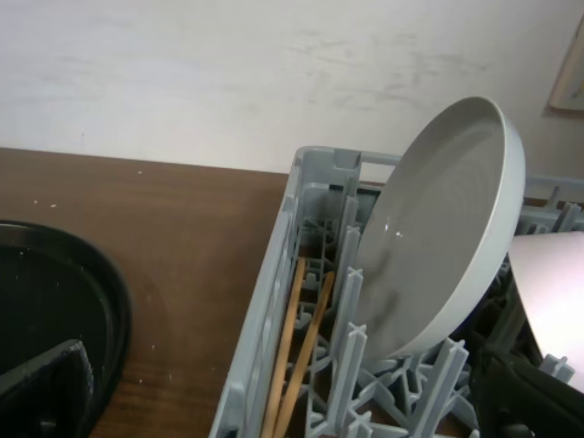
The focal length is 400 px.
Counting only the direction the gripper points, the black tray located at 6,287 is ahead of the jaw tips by 8.8 in.
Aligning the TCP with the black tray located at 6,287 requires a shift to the left.
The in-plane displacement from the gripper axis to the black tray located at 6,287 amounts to 9.7 in left and 5.3 in down.
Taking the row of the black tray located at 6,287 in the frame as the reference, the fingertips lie below it.
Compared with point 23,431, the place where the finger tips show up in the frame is higher.
